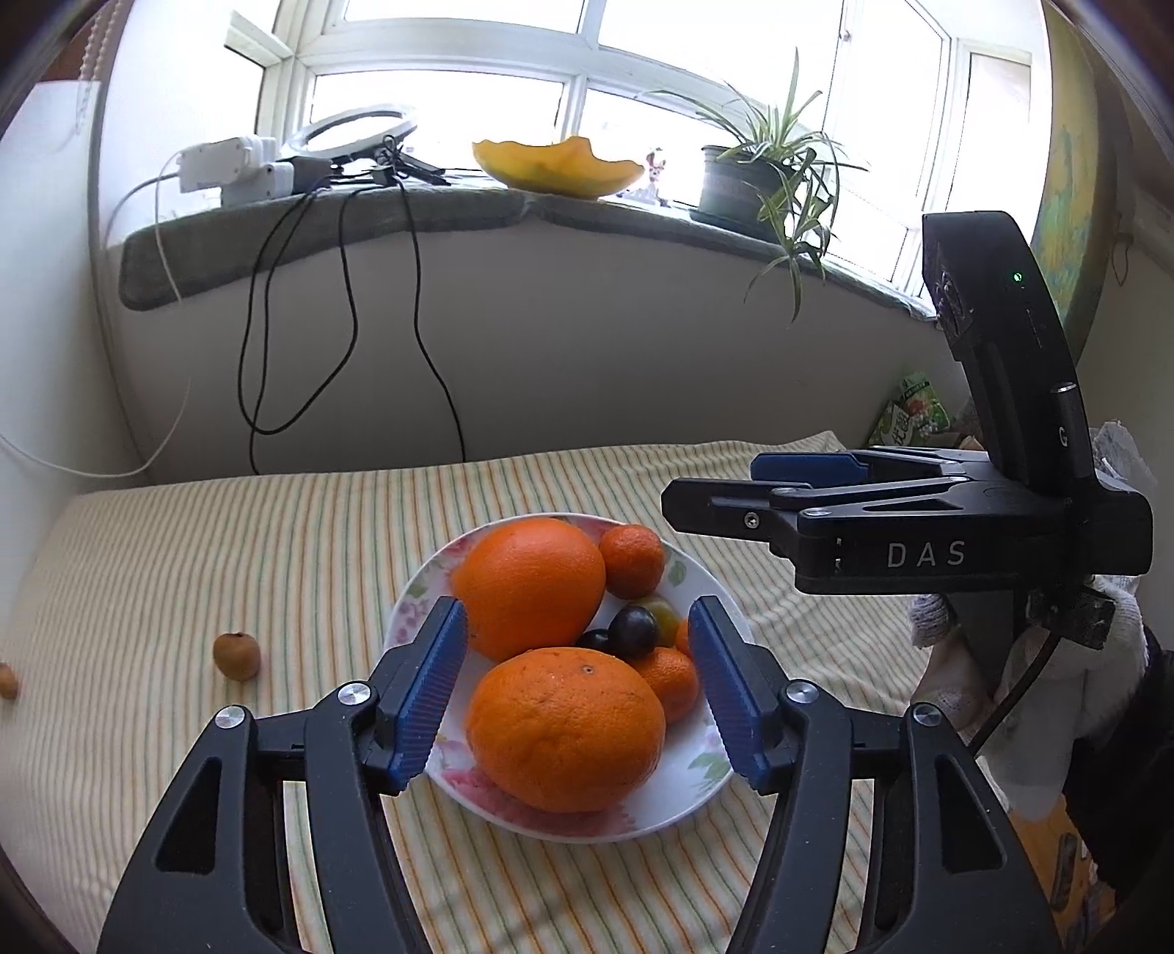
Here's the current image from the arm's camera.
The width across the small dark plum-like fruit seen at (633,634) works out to 2.3 cm.
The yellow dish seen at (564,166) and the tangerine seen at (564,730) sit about 43.3 cm from each other.
